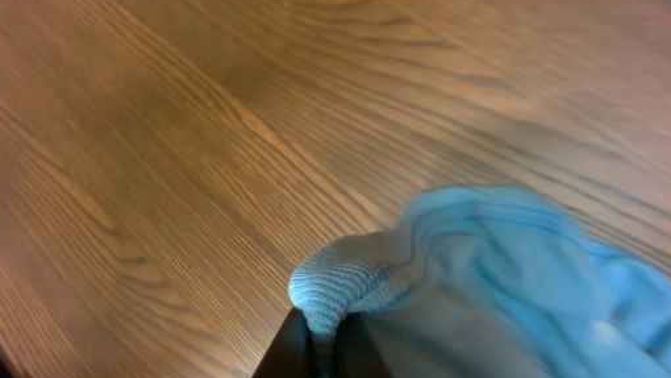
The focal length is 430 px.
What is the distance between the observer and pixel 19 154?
17.03 inches

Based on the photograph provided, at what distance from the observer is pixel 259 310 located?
33.3 centimetres

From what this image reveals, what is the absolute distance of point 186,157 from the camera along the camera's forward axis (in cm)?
35.9

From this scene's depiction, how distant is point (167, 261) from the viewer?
0.363 m

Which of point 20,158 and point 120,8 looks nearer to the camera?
point 120,8

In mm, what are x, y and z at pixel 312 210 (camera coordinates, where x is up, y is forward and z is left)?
(-15, 319, 17)

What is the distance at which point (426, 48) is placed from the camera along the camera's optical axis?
0.293 meters

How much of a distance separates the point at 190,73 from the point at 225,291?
18.6cm

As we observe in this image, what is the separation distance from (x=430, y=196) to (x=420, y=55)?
0.320 ft

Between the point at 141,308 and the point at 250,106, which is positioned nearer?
the point at 250,106

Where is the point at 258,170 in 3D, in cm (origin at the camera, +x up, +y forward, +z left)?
(1.5, 33.5, 6.1)

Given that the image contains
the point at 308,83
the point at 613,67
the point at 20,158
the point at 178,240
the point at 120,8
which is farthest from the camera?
the point at 20,158

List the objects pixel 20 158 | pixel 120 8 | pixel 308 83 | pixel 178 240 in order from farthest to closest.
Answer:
pixel 20 158 > pixel 120 8 > pixel 178 240 > pixel 308 83

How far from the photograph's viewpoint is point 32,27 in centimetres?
43.0

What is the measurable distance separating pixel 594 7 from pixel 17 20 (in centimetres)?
53.4

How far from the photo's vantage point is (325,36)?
1.043 ft

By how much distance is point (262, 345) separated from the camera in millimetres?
331

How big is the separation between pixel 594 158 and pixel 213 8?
1.003ft

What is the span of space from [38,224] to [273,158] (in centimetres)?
27.3

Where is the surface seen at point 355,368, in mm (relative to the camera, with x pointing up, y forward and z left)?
(-27, 66, -3)

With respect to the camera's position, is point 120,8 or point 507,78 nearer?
point 507,78

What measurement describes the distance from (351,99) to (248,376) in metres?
0.227

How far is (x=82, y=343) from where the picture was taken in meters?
0.396
